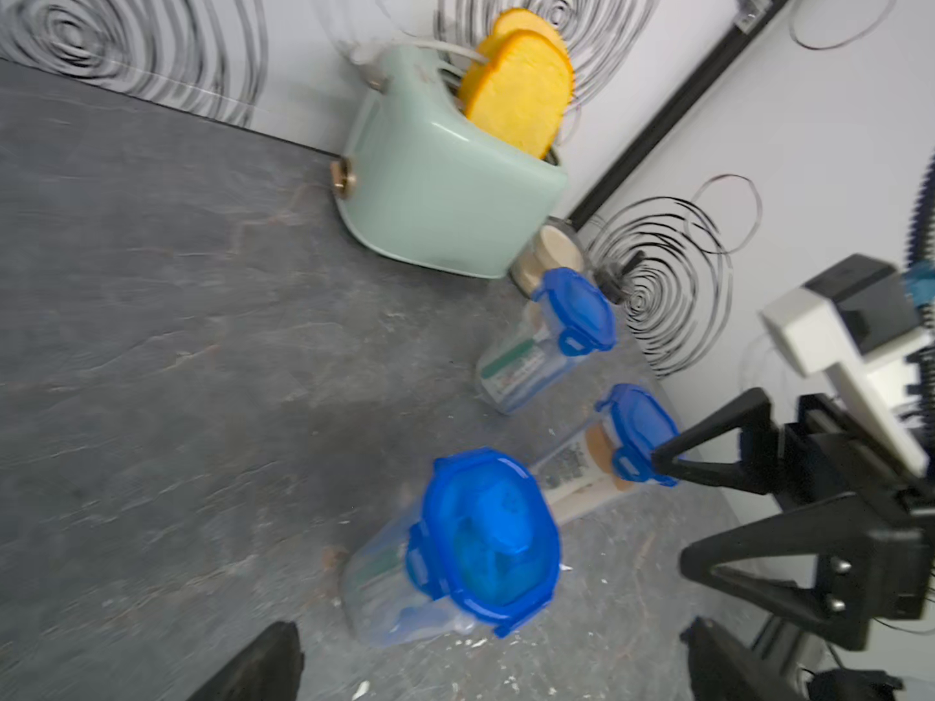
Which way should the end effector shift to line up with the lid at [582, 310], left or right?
right
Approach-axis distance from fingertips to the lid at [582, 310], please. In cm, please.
32.9
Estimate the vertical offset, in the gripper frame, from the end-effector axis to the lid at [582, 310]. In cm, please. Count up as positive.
-3.0
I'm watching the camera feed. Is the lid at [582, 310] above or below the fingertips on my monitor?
above
